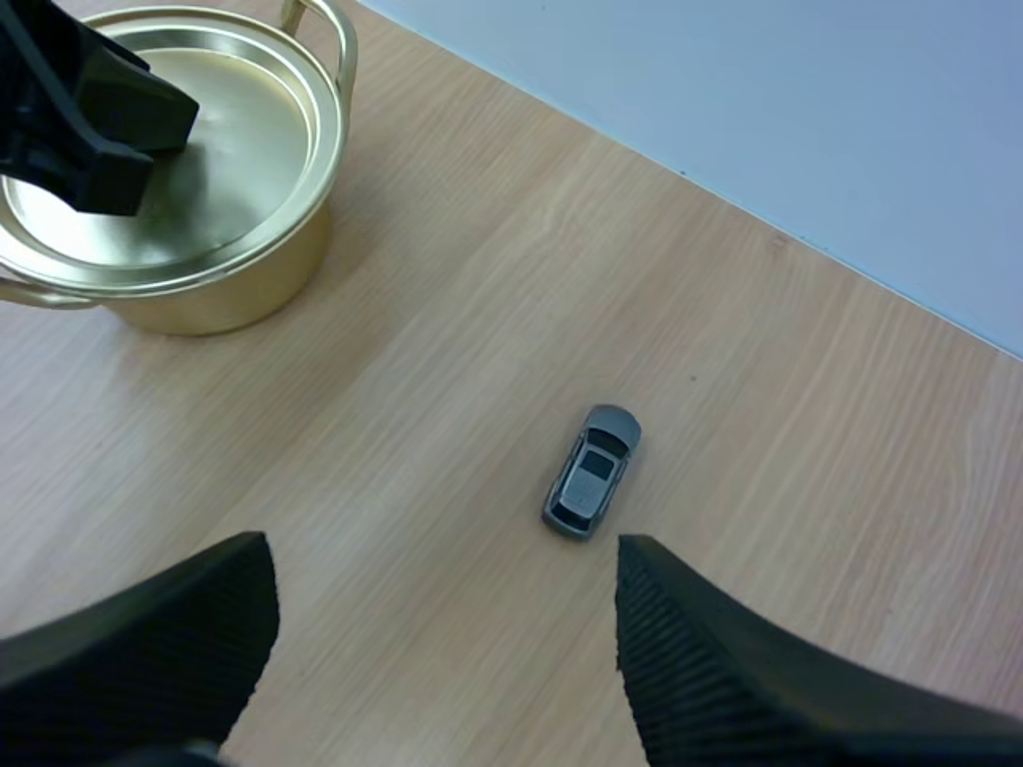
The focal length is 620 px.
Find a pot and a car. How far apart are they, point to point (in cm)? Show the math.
Pot: at (229, 232), depth ≈ 26.5 cm
Car: at (577, 504), depth ≈ 27.0 cm
Offset across the image ≈ 19.1 cm
Depth offset = 27.0 − 26.5 = 0.5 cm
Total distance = √(offset across the image² + depth offset²) = √(19.1² + 0.5²) = 19.1 cm
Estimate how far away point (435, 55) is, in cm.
42.0
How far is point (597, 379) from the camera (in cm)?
31.9
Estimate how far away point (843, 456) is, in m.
0.306
